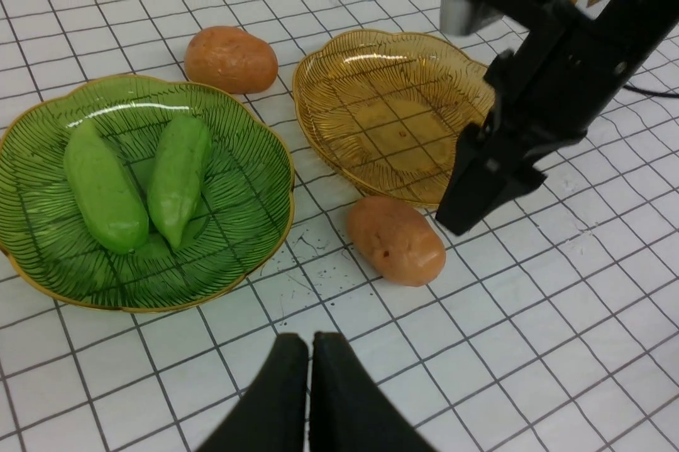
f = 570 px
**Question:** With a close-up lens at one fixed working distance, which of the cucumber at (105, 193) or the green plate at (153, 280) would take more scanning to image completely?
A: the cucumber
B: the green plate
**Answer:** B

**Question:** If a gripper carried one of them right in front of its camera, which would leave more of the scene visible, the green plate at (153, 280) or the cucumber at (105, 193)?
A: the green plate
B: the cucumber
**Answer:** B

